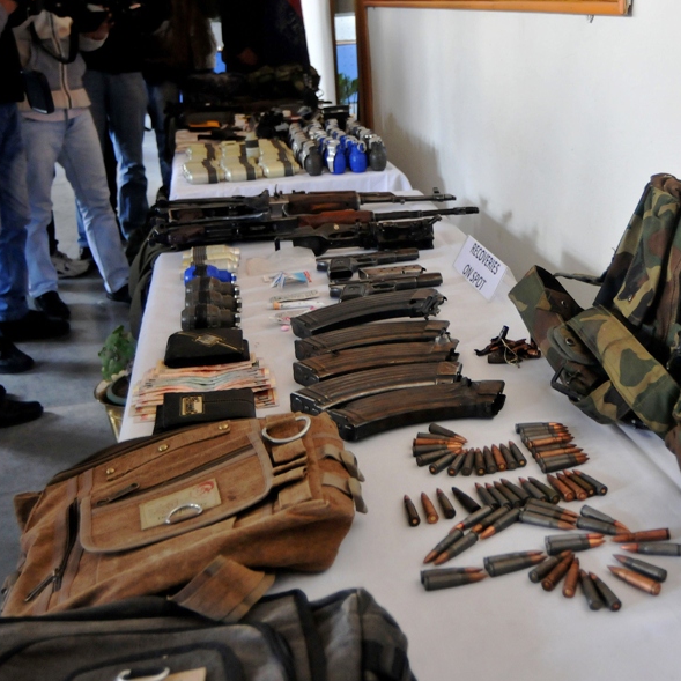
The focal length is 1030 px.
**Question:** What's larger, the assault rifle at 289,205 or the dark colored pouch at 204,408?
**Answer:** the assault rifle

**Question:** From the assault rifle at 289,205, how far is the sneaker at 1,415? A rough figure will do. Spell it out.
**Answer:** one hundred two centimetres

